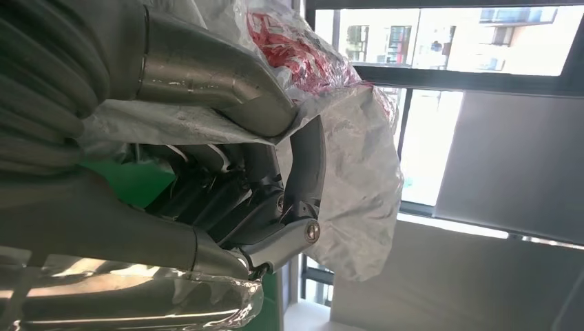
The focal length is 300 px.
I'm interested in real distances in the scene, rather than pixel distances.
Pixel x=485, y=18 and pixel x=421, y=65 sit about 0.51m from each other.
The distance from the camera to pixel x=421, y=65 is 2.46m.
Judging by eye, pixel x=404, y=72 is 2.51m from the camera.
